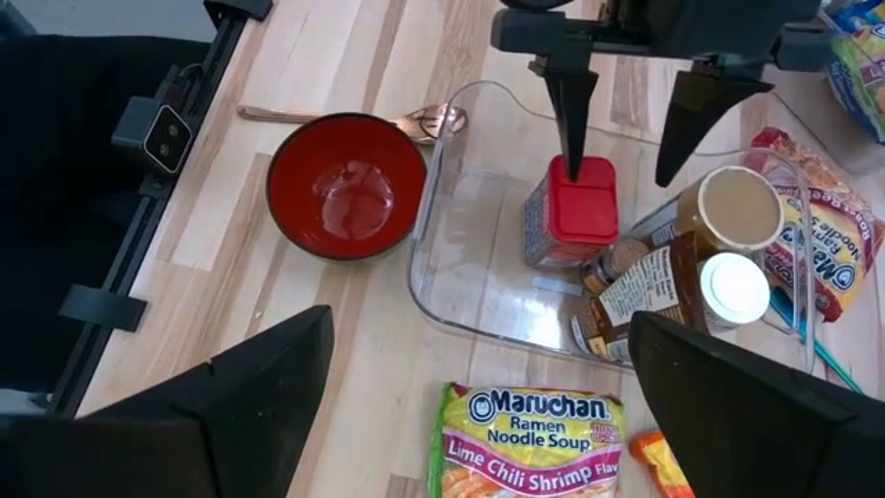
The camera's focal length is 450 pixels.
- which way does the Maruchan ramen packet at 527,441 move in the image to get to the red-lidded container at 570,209, up or down?
= up
- Which lateral direction should the end effector move to line up with the Maruchan ramen packet?
= right
- Should the robot shift its gripper right or left to close the space between the gripper and the red-lidded container at 570,209?
= right
